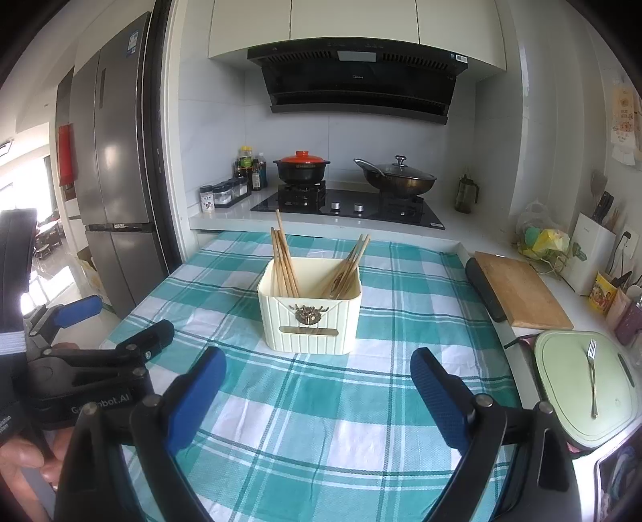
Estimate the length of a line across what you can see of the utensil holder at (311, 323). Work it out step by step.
Physical span: about 15.4 cm
Opposite edges: (259, 303), (360, 307)
Span in pixels = sqrt((360 - 259)^2 + (307 - 303)^2) = 101 px
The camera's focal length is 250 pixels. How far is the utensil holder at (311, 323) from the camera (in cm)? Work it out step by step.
Depth = focal length * physical span / span in pixels = 250 * 15.4 / 101 = 38.1 cm
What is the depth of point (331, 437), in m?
0.291
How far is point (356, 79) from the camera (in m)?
0.825
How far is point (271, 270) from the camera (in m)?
0.439
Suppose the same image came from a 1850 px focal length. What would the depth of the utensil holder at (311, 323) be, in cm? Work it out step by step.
Depth = focal length * physical span / span in pixels = 1850 * 15.4 / 101 = 282.1 cm
